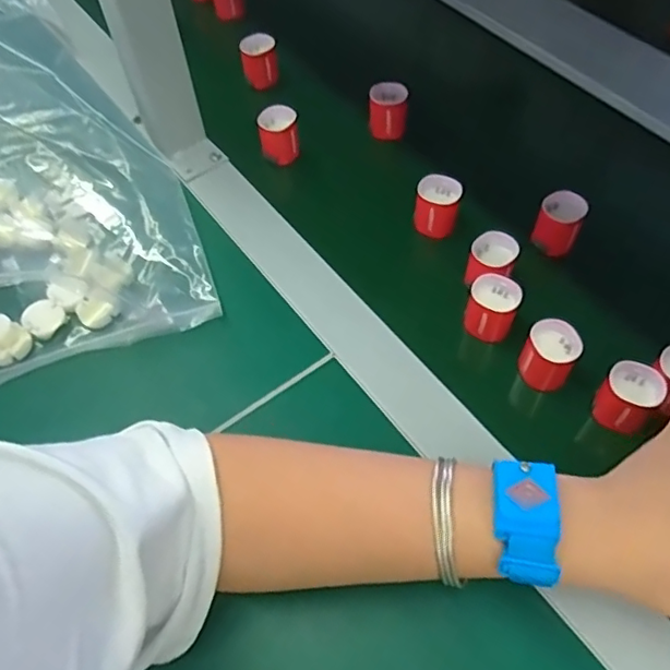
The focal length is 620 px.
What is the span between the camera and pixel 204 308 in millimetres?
409

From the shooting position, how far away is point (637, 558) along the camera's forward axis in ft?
0.85

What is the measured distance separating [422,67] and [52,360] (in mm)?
992

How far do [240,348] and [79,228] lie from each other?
0.565 feet

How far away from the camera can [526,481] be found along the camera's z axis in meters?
0.27

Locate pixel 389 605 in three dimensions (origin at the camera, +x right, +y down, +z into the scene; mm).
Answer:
(27, 133, 305)

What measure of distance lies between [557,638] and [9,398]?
338 mm

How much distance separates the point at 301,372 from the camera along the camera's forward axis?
389 mm

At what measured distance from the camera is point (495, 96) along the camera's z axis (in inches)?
45.77

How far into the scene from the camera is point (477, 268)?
412 millimetres

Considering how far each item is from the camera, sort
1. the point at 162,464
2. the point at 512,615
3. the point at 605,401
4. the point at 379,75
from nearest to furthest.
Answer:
the point at 162,464, the point at 512,615, the point at 605,401, the point at 379,75

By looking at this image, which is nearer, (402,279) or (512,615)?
(512,615)

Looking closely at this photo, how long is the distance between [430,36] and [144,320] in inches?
37.56

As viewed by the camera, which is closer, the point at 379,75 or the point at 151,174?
the point at 151,174

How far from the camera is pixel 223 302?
1.350ft

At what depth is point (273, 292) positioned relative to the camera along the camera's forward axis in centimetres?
42.1

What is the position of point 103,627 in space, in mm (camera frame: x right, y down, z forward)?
(-80, 101, 214)

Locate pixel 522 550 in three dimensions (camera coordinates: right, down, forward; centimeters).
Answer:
(7.9, 9.0, 26.1)

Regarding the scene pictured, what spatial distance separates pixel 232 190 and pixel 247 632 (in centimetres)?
32.0

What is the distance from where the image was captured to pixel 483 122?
1.19 meters

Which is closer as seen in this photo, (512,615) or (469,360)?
(512,615)

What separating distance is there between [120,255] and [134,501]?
0.807 ft

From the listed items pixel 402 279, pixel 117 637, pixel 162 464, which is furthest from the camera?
pixel 402 279
